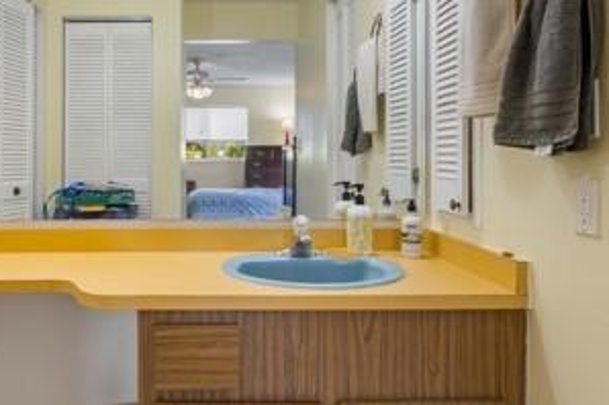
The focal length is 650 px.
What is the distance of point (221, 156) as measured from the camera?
228cm

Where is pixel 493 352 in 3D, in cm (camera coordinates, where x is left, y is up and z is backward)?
(-47, -37, -170)

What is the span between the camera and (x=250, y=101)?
90.5 inches

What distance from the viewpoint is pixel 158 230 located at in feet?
7.37

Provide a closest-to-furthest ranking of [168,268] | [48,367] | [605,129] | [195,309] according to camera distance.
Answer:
[605,129] < [195,309] < [168,268] < [48,367]

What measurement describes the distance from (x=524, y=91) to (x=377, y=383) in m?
0.78

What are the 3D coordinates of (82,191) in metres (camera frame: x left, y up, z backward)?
(0.78, 0.04, -2.23)

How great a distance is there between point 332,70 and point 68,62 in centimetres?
93

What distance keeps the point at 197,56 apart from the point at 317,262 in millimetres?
846

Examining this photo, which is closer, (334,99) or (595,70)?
(595,70)

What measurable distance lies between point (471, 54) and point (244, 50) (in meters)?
0.90

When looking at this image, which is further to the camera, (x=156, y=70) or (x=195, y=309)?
(x=156, y=70)

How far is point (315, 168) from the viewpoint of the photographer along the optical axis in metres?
2.30

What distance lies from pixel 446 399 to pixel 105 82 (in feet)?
4.89

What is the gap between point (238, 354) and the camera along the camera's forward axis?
5.34 feet

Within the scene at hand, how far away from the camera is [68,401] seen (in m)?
2.27

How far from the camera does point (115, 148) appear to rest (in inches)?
88.4

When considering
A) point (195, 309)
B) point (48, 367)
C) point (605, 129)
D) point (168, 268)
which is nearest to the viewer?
point (605, 129)

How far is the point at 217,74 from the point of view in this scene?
89.4 inches

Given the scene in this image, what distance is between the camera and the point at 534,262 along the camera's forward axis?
1.62 metres

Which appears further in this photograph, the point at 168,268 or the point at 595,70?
the point at 168,268

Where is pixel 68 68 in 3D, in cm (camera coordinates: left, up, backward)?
(83, 47, -220)

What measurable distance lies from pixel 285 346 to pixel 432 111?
0.99 meters
